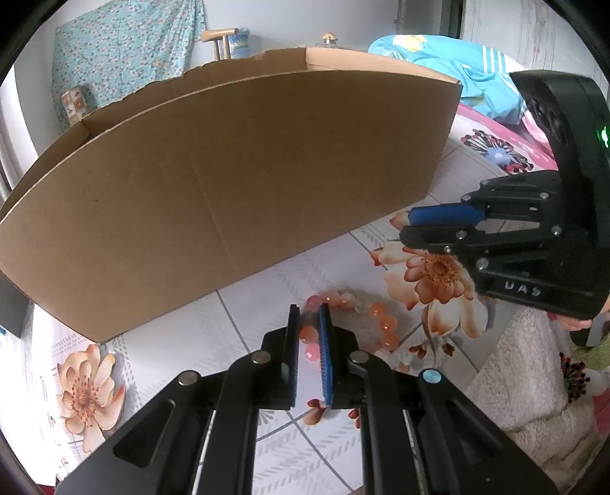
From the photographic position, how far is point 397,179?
0.477ft

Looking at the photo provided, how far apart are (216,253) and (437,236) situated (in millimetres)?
131

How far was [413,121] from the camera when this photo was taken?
10.8 cm

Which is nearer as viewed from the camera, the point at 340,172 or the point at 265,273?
the point at 340,172

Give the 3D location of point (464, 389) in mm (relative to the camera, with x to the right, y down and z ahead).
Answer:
(92, 77, 96)

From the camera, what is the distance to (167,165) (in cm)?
6.7

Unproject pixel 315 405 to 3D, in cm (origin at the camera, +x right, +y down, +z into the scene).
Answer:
(0.5, 7.5, 10.0)

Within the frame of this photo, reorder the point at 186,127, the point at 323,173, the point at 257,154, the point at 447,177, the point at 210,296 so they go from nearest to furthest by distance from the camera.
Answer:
the point at 186,127
the point at 257,154
the point at 323,173
the point at 210,296
the point at 447,177

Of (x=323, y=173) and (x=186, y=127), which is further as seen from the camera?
(x=323, y=173)

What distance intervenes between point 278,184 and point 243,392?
85mm

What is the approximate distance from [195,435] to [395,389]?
64 millimetres

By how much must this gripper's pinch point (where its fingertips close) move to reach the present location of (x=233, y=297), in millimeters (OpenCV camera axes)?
(-44, -10, 7)

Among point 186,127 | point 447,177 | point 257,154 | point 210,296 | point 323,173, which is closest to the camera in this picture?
point 186,127

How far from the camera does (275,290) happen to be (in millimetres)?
141

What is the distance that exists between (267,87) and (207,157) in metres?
0.033

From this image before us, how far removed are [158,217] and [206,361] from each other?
0.081 meters

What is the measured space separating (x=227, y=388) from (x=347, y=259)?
11.2 centimetres

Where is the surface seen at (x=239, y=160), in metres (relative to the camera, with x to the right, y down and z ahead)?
(-0.025, -0.037, 0.082)

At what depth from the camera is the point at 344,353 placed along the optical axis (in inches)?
3.28

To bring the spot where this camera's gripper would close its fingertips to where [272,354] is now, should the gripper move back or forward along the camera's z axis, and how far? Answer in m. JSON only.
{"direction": "back", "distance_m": 0.050}

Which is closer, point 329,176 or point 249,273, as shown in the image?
point 329,176

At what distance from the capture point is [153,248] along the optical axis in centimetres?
9.0

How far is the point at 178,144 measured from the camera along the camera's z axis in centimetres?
6.4

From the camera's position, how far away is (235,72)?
8.01 inches

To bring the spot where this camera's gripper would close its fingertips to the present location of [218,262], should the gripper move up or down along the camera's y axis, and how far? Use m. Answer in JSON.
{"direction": "up", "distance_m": 0.031}

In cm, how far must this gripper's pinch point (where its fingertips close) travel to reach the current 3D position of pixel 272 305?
2.0

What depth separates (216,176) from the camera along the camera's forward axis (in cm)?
8.2
